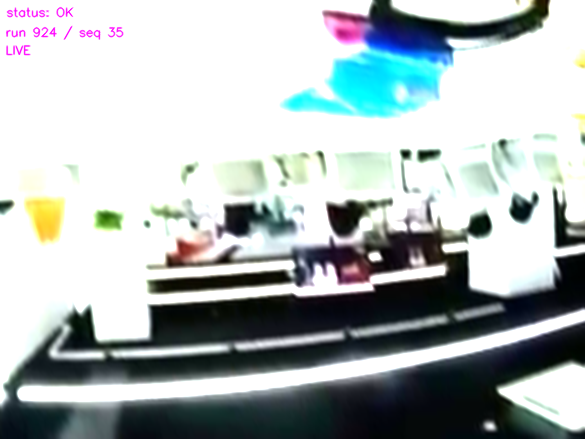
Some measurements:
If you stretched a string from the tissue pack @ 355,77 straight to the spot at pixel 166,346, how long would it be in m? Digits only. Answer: 4.83
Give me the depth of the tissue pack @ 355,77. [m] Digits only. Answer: 0.36
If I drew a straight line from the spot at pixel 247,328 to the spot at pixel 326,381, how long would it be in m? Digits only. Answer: 1.15
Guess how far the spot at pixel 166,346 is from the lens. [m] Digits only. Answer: 4.76
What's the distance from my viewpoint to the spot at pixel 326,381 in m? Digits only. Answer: 4.03
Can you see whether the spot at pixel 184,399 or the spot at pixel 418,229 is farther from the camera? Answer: spot at pixel 418,229
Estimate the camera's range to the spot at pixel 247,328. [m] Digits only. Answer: 4.84
